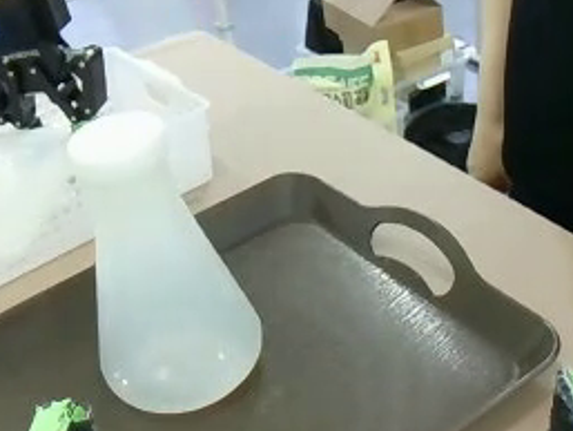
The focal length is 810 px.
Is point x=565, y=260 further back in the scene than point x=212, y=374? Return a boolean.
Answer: True
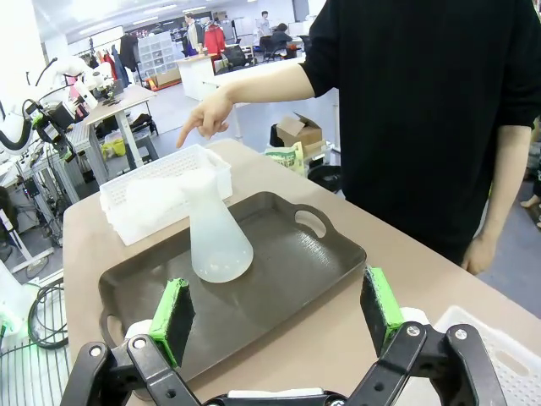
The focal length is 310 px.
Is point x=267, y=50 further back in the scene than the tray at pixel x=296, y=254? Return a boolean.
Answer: True
